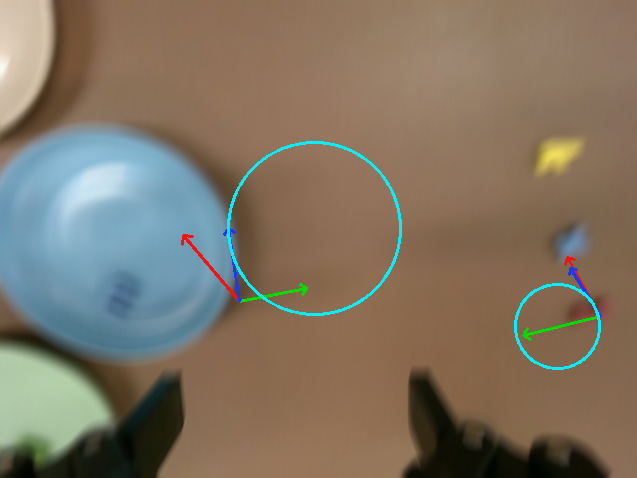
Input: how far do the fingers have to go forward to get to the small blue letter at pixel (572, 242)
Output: ~189 mm
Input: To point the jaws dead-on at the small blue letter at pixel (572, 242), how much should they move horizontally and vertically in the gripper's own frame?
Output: right by 244 mm / up by 36 mm
